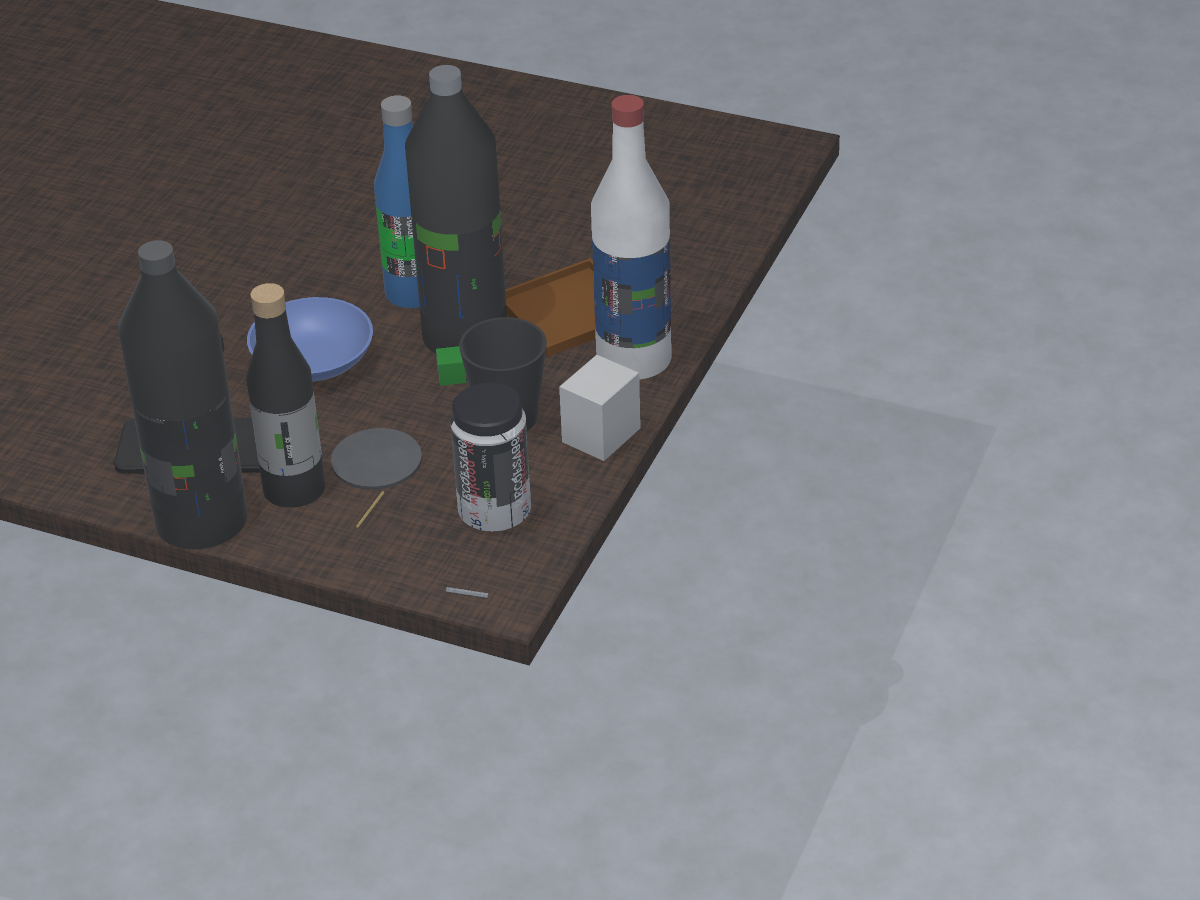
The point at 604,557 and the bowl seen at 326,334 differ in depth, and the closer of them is the bowl seen at 326,334.
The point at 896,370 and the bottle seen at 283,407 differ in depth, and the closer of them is the bottle seen at 283,407.
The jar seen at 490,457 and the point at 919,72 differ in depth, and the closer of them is the jar seen at 490,457.
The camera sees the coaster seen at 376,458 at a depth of 8 ft.
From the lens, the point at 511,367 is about 8 ft away.
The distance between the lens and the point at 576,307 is 9 ft.
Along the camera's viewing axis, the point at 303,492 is 8 ft out.
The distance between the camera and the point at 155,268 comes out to 7 ft.
